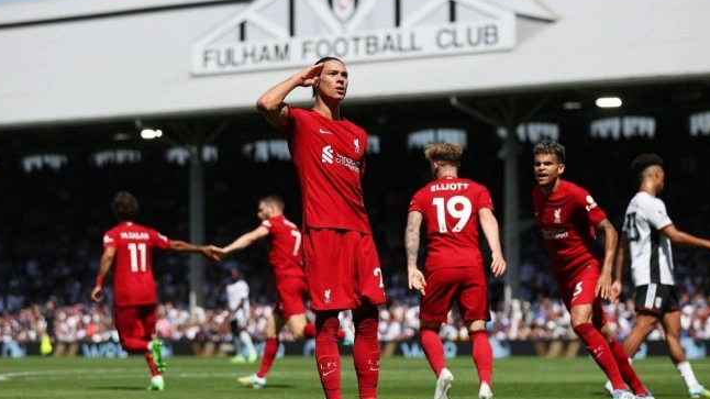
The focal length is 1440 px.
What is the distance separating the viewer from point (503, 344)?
103 feet

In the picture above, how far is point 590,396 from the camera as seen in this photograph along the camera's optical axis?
1454cm

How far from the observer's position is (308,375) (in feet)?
68.5

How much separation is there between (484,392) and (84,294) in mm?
36144

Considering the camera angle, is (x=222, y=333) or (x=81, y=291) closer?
(x=222, y=333)

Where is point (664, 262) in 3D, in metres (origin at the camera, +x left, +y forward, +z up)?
(-3.11, 14.46, -0.63)

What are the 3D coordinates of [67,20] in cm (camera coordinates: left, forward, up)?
(914, 4565, 570)

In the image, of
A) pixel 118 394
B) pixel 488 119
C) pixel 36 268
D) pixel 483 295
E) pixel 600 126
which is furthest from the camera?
pixel 36 268

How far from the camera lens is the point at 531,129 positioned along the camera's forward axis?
4060cm

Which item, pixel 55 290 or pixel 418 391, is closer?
pixel 418 391

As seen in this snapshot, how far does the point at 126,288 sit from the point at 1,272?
1326 inches

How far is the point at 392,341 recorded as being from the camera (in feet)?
108

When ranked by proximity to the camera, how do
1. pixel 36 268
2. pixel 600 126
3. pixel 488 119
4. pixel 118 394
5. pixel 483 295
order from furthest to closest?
pixel 36 268, pixel 600 126, pixel 488 119, pixel 118 394, pixel 483 295

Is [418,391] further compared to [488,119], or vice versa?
[488,119]

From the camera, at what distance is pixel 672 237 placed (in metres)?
13.9

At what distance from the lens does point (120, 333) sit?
16.9 m

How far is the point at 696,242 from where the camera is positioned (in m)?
13.6

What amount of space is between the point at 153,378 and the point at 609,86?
58.7 ft

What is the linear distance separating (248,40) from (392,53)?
4521 mm

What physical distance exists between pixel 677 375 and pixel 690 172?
21.8m

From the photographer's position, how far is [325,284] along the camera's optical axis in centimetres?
927

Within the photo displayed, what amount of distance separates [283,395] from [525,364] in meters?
10.8

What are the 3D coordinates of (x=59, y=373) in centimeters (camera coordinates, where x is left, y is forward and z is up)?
(471, 2294, -277)
